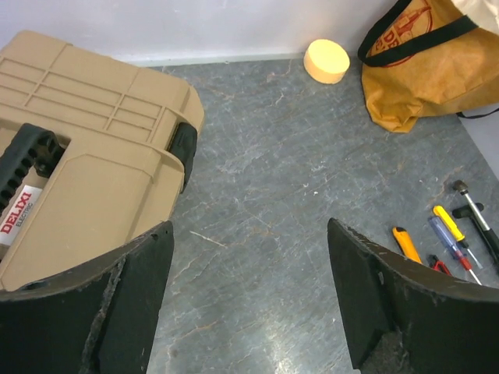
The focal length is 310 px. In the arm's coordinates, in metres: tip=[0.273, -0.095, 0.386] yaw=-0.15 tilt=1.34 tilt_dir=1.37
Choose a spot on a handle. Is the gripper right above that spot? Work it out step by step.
Handle: pixel (35, 147)
Where the gripper would land: (201, 306)
Offset right in the image ≈ -0.165 m
Offset up in the image ≈ 0.099 m
Image right, in the arm's axes = (cos(yaw), sin(yaw)) = (cos(-0.15), sin(-0.15)) = (0.989, -0.149)
Image up, in the arm's axes = (-sin(yaw), cos(yaw)) = (0.149, 0.989)
Move = offset right × image right + offset up × image up = -0.165 × (0.989, -0.149) + 0.099 × (0.149, 0.989) = (-0.148, 0.122) m
Target = tip + move = (0.273, -0.095) + (-0.148, 0.122) = (0.125, 0.027) m
Distance to move = √((-0.148)² + 0.122²) = 0.192 m
Lined up (within 0.02 m)? 0.192 ≥ 0.02, so no
